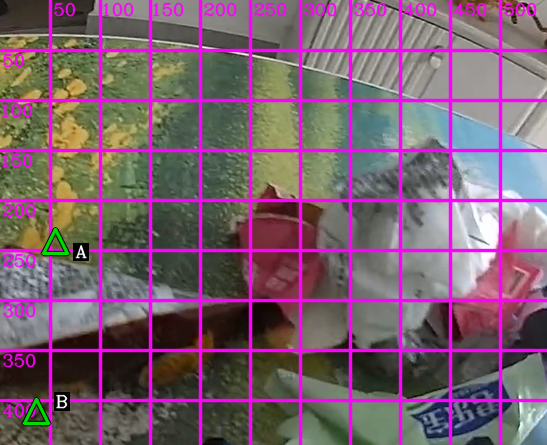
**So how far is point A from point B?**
approx. 2.8 inches

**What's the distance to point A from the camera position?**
approx. 6.7 inches

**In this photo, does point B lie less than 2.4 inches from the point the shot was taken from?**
no

